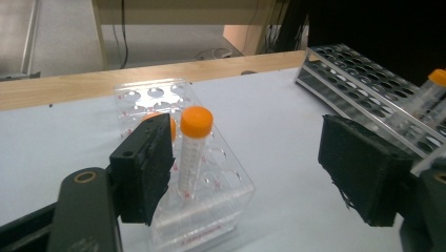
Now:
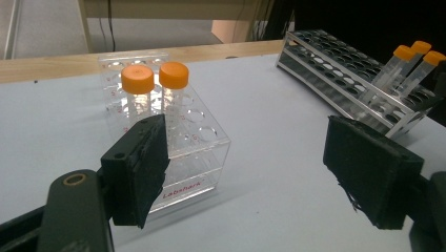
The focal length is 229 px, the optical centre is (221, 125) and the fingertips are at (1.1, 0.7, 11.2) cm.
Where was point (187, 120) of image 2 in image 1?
[208, 162]
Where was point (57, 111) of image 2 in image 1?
[71, 139]
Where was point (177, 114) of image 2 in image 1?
[197, 157]
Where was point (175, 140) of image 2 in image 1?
[195, 185]
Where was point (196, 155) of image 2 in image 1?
[219, 205]
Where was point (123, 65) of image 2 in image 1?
[139, 95]
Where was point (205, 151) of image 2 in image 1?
[229, 201]
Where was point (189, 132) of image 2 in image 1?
[211, 177]
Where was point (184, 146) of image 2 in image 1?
[206, 195]
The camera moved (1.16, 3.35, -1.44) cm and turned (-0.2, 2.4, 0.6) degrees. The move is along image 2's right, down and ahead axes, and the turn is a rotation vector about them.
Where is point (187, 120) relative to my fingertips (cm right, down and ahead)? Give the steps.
Match in image 1: (208, 162)
Lens distortion: small
Without the rotation = (208, 162) rotated by (0.2, -2.4, -0.6) degrees = (199, 161)
Disparity in y = 161 - 120 = 41 px
Pixels from centre = 161 - 125 = 36 px
Depth = (focal length · move down - pixels from centre · move ahead) / disparity = (229 · 3.35 - 36 · (-1.44)) / 41 = (767.15 - (-51.84)) / 41 = 818.99 / 41 = 20.0 cm
Right of the camera = (x - centre x) · depth / focal length = (187 - 221) · 20.0 / 229 = -3.0 cm
Down from the camera = (y - centre y) · depth / focal length = (120 - 125) · 20.0 / 229 = -0.4 cm
From the fingertips = (right, down, depth) - fingertips = (-3.0, -0.4, 20.0) - (1.1, 0.7, 11.2) = (-4.1, -1.1, 8.8) cm
Between the fingers? no
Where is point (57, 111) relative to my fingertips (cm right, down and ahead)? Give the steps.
Match in image 1: (71, 139)
Lens distortion: small
Without the rotation = (71, 139) rotated by (0.2, -2.4, -0.6) degrees = (57, 140)
Disparity in y = 140 - 111 = 29 px
Pixels from centre = 140 - 125 = 15 px
Depth = (focal length · move down - pixels from centre · move ahead) / disparity = (229 · 3.35 - 15 · (-1.44)) / 29 = (767.15 - (-21.6)) / 29 = 788.75 / 29 = 27.2 cm
Right of the camera ≈ -19.8 cm
Down from the camera ≈ -1.6 cm
From the fingertips = (right, down, depth) - fingertips = (-19.8, -1.6, 27.2) - (1.1, 0.7, 11.2) = (-20.9, -2.3, 16.0) cm
Between the fingers? no
